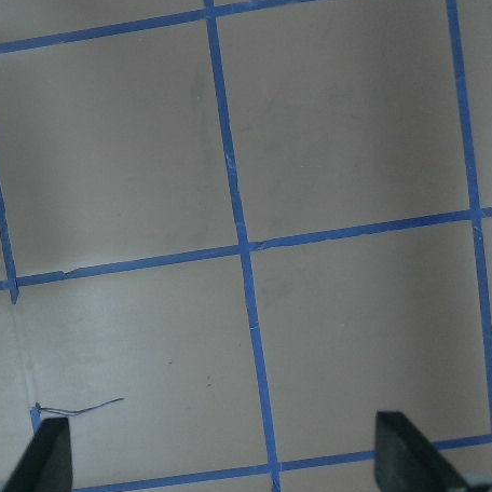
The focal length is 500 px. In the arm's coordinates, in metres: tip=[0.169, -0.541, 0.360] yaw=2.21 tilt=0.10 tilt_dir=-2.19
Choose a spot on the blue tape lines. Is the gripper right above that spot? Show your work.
Blue tape lines: pixel (243, 245)
Where the gripper would land: (206, 293)
Error right in the image ≈ 0.039 m
Error up in the image ≈ 0.049 m
Image right, in the arm's axes = (cos(yaw), sin(yaw)) = (cos(2.21), sin(2.21)) = (-0.597, 0.803)
Image up, in the arm's axes = (-sin(yaw), cos(yaw)) = (-0.803, -0.597)
Move = error right × image right + error up × image up = 0.039 × (-0.597, 0.803) + 0.049 × (-0.803, -0.597) = (-0.063, 0.002) m
Target = tip + move = (0.169, -0.541) + (-0.063, 0.002) = (0.106, -0.539) m
Distance to move = √((-0.063)² + 0.002²) = 0.063 m
Lined up (within 0.02 m)? 0.063 ≥ 0.02, so no
